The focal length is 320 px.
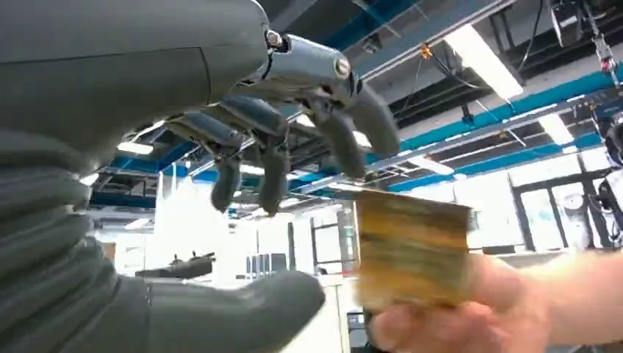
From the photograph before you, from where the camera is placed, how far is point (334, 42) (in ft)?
8.769

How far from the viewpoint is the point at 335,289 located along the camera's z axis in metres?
0.494

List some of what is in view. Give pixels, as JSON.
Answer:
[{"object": "card", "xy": [411, 246]}]
